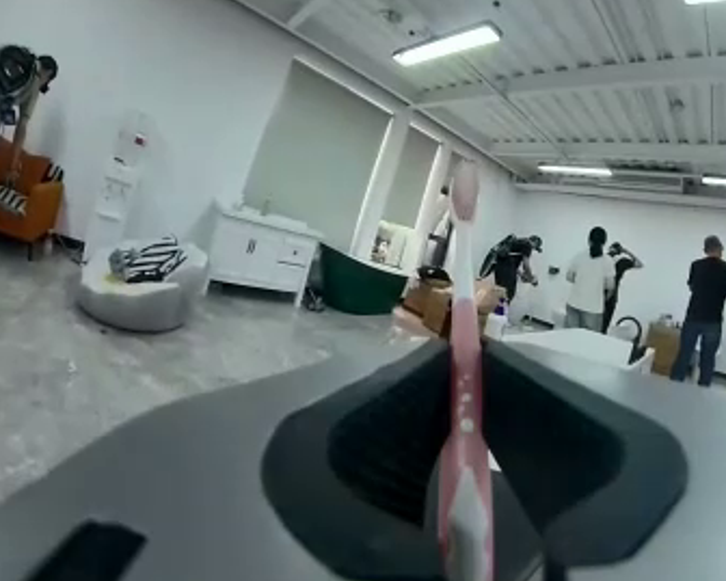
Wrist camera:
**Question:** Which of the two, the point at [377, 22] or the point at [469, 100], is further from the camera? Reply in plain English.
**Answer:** The point at [469, 100] is more distant.

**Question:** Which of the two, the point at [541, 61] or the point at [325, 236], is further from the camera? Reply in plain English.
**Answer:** The point at [325, 236] is more distant.

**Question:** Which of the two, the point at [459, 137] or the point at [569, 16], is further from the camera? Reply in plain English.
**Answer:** The point at [459, 137] is more distant.

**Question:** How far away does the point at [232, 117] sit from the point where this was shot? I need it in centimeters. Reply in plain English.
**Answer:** Depth: 294 cm.

